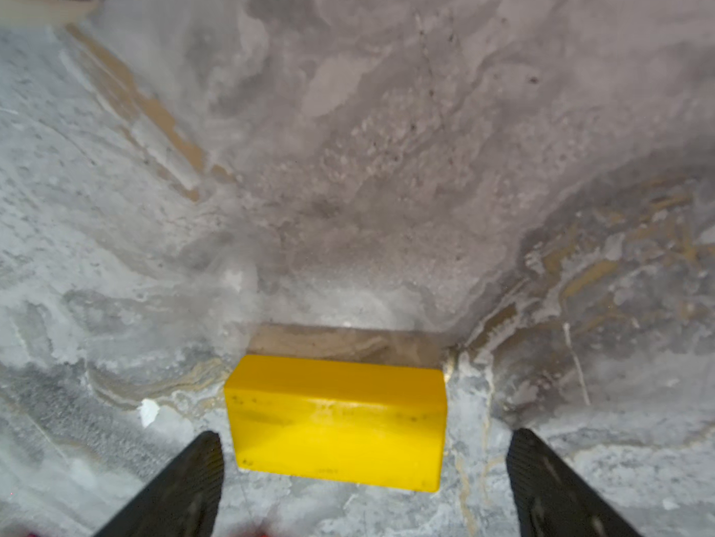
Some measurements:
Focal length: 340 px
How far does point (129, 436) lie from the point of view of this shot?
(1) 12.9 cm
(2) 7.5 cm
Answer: 1
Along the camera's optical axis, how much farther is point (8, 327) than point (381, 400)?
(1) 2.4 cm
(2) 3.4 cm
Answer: 2
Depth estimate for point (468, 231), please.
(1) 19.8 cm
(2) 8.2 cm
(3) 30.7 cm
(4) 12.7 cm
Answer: 2
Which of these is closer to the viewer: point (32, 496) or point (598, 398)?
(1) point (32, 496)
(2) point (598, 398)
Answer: 2
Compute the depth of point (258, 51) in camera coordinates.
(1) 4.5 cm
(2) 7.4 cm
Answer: 2
